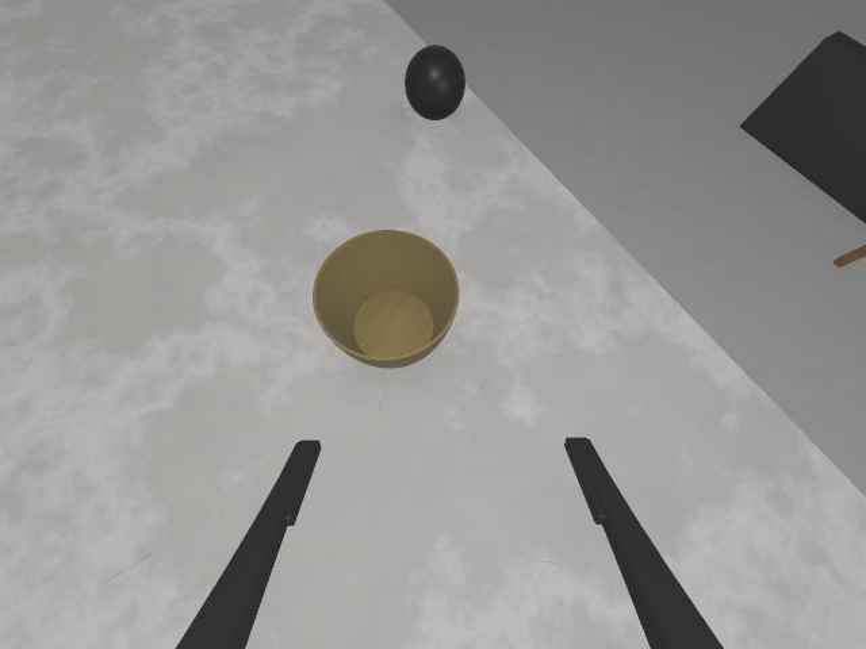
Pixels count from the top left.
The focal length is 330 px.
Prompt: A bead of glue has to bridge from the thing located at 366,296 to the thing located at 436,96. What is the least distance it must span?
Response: 183 millimeters.

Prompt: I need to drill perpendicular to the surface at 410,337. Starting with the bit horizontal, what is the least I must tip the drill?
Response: 90 deg.

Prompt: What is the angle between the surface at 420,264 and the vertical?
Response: 10 deg.

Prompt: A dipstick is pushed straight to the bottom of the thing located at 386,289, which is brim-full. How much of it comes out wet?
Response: 64 millimeters.

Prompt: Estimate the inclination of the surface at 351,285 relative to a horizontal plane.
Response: 77 deg.

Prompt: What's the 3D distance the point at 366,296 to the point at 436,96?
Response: 213 millimeters.

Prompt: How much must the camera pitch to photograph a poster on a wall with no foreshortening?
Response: 68 deg.

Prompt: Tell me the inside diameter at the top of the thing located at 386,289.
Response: 90 millimeters.

